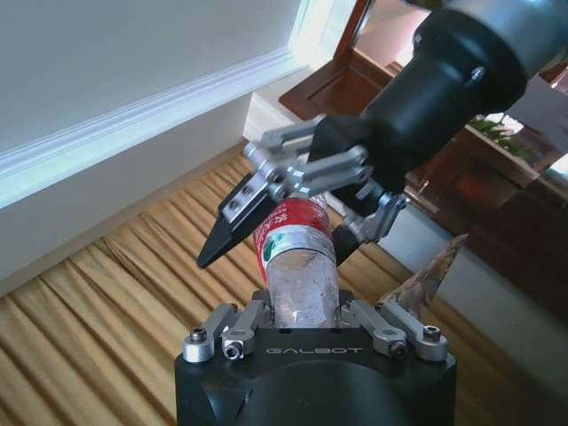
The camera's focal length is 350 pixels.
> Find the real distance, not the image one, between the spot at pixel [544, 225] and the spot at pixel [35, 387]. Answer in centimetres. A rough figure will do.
230
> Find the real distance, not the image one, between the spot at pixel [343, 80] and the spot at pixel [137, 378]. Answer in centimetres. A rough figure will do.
176
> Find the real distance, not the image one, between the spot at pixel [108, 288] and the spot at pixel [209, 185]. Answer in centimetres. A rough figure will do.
89
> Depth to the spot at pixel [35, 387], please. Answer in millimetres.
1396
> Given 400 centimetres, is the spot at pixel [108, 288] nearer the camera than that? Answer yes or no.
yes
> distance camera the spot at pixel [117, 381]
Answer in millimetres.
1491
